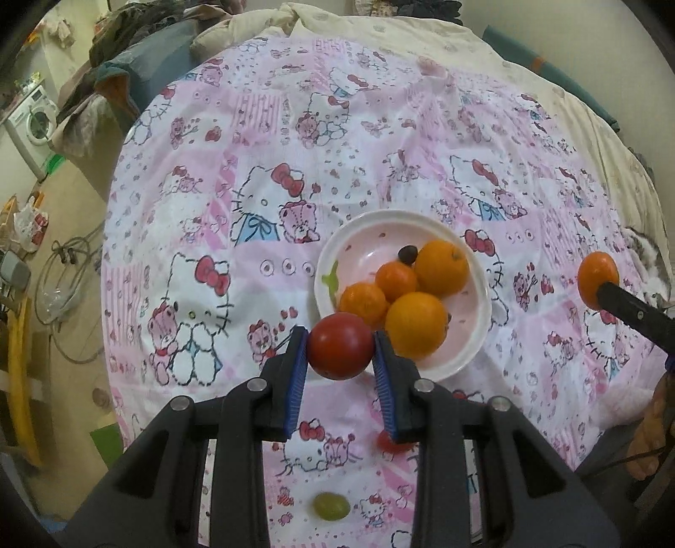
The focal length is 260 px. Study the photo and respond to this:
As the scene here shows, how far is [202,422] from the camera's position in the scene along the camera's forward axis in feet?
0.204

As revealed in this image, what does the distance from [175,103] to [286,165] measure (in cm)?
22.8

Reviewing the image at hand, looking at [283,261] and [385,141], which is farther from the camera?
[385,141]

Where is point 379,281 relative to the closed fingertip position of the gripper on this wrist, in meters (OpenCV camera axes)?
(0.040, -0.024, 0.126)

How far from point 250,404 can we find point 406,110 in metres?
0.493

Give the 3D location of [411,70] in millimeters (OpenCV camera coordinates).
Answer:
(200, -552, 537)

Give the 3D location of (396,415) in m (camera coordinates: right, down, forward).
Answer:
(0.017, 0.044, 0.068)

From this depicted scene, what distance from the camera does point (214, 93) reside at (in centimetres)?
33.6

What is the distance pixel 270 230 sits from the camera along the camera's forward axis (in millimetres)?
280

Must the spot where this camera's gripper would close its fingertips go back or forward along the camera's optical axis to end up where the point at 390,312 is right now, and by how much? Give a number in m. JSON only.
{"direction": "forward", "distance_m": 0.097}

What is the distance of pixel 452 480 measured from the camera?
4.0cm

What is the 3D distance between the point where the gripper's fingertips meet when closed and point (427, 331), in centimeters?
11.1

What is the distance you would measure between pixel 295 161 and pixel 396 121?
199mm

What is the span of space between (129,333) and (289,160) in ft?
1.023

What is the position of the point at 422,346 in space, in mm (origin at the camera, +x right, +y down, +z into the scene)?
(73, 67, 213)

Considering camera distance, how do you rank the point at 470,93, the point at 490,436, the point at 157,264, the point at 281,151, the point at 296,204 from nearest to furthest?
the point at 490,436
the point at 157,264
the point at 296,204
the point at 281,151
the point at 470,93

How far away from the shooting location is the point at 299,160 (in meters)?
0.341

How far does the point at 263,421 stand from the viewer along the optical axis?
6.5 cm

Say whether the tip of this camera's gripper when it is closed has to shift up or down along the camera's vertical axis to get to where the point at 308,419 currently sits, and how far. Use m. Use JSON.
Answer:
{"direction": "down", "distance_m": 0.101}

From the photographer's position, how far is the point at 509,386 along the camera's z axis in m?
0.223

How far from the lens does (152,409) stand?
18.2 centimetres

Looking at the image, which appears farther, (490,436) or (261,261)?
(261,261)

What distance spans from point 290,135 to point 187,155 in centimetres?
16.5

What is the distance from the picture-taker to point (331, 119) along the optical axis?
1.253 ft

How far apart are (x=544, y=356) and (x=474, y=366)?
116 millimetres

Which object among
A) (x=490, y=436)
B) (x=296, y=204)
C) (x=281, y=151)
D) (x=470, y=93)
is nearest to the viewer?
(x=490, y=436)
